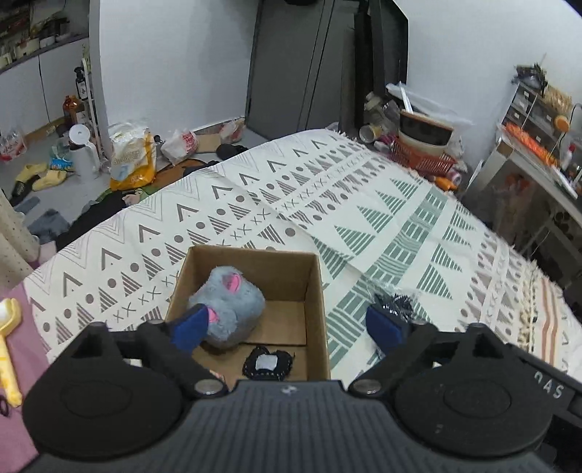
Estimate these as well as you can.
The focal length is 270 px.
Please tell me the depth of the grey plush toy at (x=229, y=309) as seen from the camera. Answer in inches. Leave out the unit. 10.3
distance from camera to the white square at (x=267, y=364), in inches? Leave out the unit. 10.8
How far is the patterned bedspread at (x=255, y=204) from me, looking through this camera, in inches? Leave out the unit. 18.8
